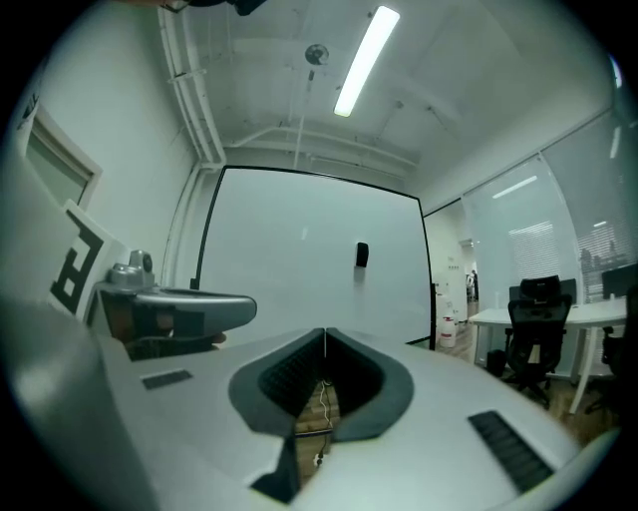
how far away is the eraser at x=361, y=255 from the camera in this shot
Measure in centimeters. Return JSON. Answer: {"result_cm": 64.8}
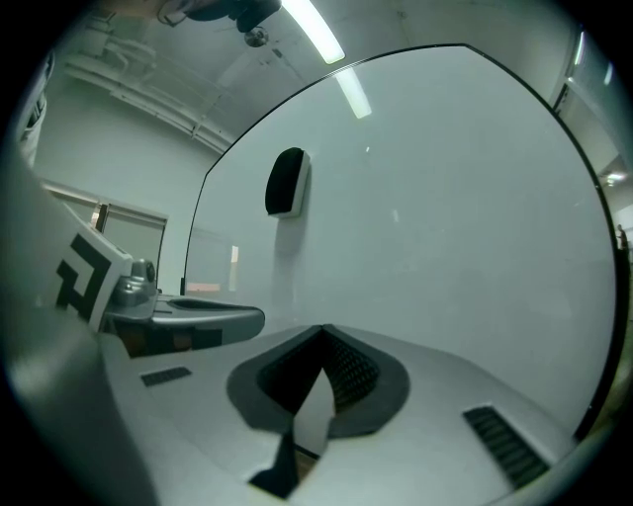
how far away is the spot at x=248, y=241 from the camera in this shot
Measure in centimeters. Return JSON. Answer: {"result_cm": 26.8}
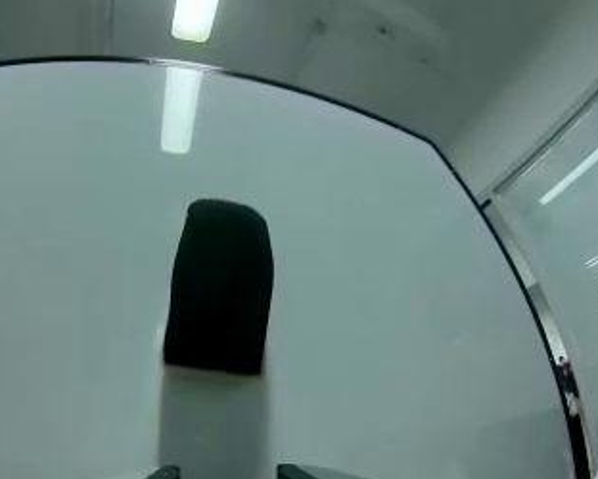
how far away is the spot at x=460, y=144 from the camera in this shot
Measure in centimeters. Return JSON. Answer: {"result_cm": 221.7}
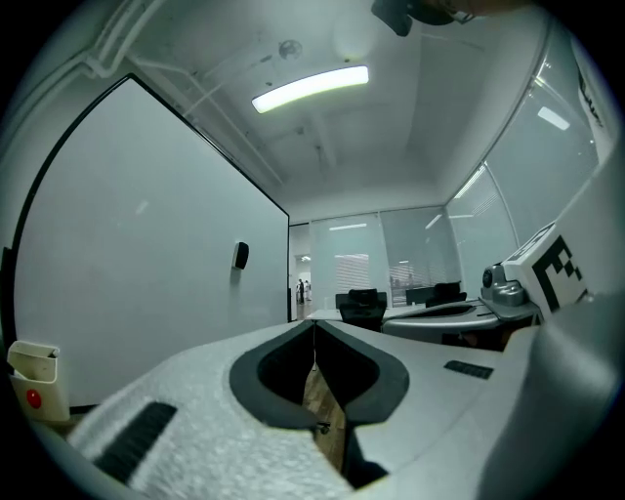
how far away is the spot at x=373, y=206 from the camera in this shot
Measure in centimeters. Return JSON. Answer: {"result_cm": 246.6}
